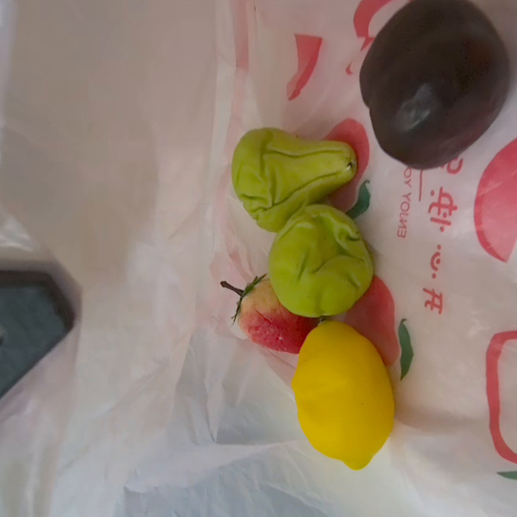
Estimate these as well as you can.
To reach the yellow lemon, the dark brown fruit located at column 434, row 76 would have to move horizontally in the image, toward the left.
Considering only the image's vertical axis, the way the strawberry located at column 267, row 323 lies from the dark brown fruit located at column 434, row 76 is down.
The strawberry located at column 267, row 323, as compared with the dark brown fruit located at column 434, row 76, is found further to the left in the image.
